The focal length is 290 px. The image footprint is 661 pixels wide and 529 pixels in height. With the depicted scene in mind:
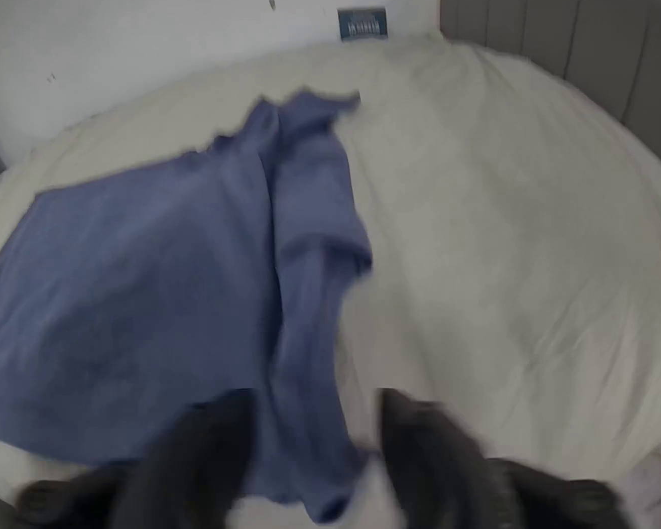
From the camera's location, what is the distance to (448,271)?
0.20 metres

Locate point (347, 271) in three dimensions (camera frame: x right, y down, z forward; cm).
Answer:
(1.1, 0.5, 19.6)

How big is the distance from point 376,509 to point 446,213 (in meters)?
0.23

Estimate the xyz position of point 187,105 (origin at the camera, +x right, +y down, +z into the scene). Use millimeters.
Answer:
(-287, -323, 476)

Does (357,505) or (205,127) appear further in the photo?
(205,127)

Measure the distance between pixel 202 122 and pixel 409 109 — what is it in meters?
0.32

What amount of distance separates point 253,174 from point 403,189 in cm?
13.8

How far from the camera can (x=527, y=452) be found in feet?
0.40

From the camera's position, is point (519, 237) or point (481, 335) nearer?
point (481, 335)

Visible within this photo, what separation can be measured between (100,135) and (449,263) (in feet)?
2.54

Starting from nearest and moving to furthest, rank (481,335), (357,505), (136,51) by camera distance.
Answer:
(357,505), (481,335), (136,51)

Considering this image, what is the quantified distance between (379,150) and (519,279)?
0.635 ft

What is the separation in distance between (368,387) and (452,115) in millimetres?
348

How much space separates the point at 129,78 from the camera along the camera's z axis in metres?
0.78

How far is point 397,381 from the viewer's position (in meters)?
0.16

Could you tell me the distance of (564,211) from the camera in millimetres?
219

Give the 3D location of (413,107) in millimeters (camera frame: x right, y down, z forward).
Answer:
(116, -217, 348)

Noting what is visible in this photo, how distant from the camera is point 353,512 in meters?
0.12

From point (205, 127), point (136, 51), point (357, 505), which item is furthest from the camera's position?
point (136, 51)

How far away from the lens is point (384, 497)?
0.12 m

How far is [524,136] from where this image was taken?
0.950 feet

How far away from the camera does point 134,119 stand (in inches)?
20.08

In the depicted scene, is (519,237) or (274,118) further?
(274,118)
